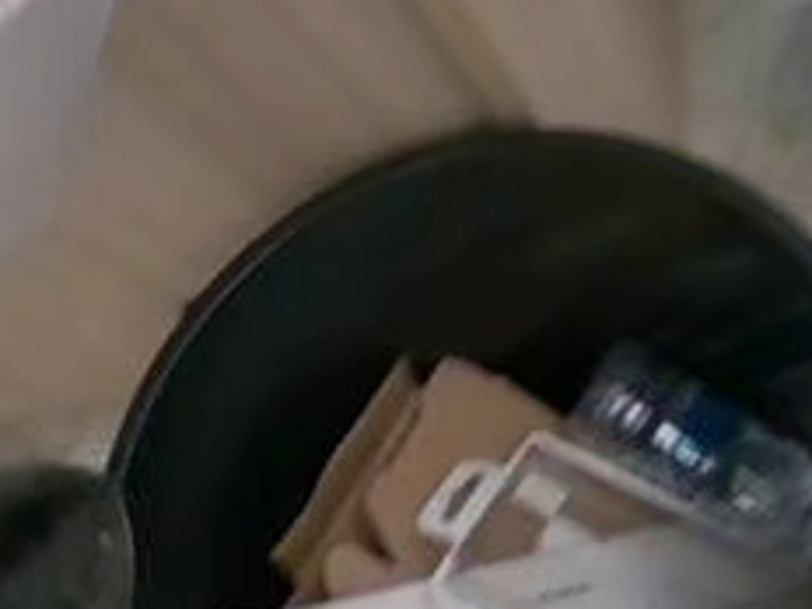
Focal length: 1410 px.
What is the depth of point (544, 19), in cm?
51.9
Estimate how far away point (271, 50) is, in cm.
45.8
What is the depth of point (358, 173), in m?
0.517
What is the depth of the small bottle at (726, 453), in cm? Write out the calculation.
Real size ≈ 4.4 cm
Opposite edges: (695, 504), (751, 415)
Apparent size = √((751 - 695)² + (504 - 415)²) = 105 px
Depth = focal length × real size / apparent size = 1410 × 4.4 / 105 = 59.1 cm
